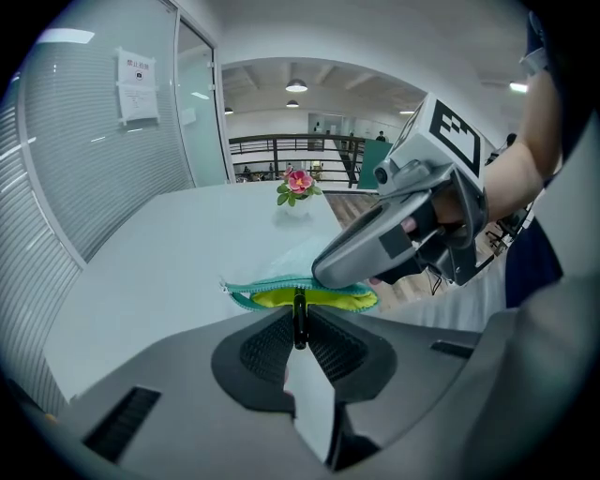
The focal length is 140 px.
1. With the point at (207,158) as zero, what's the depth of the point at (317,112)?
199.6cm.
2. How far into the scene is the thin dark pen seen at (300,309), counting from the camera?
10.7cm.
3. How far is the point at (426,238) from where the picture was taken?
8.3cm.
4. Is the camera more than 6.3cm away from the point at (397,187)?
Yes.
